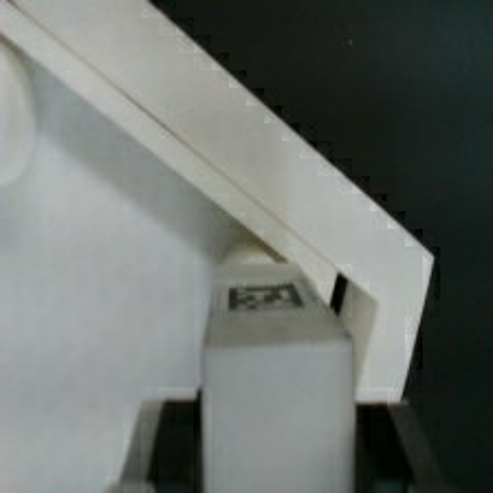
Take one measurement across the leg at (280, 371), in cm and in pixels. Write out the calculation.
Actual size ≈ 3.0 cm
Opposite edges: (203, 371), (353, 371)
Apparent size = 353 - 203 = 150 px
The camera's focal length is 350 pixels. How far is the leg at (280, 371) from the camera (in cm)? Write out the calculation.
Depth = focal length · actual size / apparent size = 350 · 3.0 / 150 = 7.0 cm
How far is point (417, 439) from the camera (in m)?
0.076
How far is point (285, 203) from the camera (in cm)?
13.5
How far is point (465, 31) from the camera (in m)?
0.174
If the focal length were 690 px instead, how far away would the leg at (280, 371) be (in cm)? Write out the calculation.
Depth = focal length · actual size / apparent size = 690 · 3.0 / 150 = 13.8 cm
